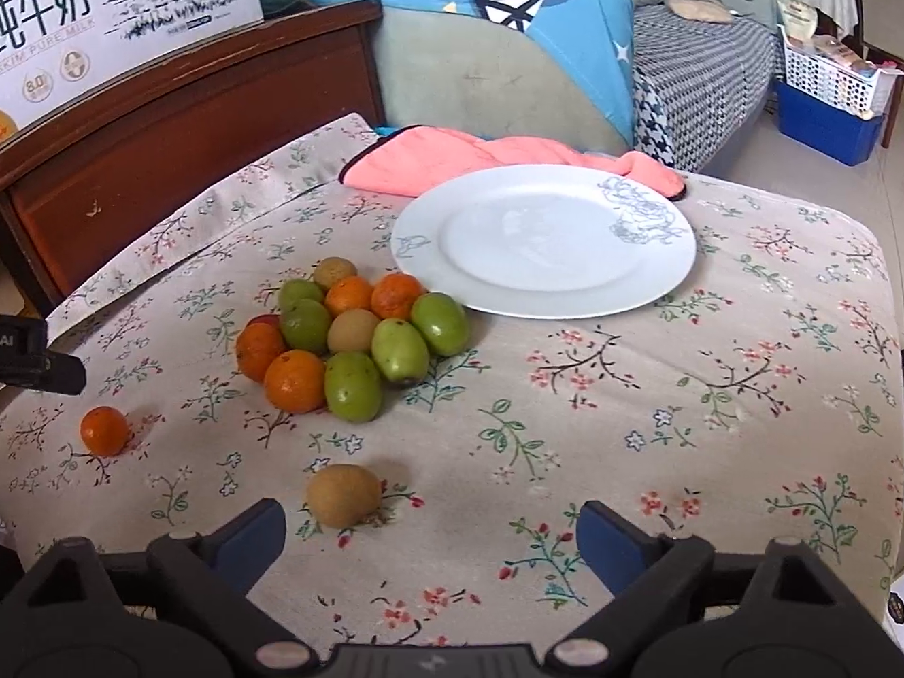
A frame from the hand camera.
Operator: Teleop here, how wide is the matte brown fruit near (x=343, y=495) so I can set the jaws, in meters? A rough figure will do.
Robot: 0.03
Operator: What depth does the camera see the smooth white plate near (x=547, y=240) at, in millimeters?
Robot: 326
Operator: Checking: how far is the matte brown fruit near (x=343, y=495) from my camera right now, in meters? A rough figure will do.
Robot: 0.20
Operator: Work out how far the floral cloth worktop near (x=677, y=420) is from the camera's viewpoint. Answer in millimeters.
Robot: 217
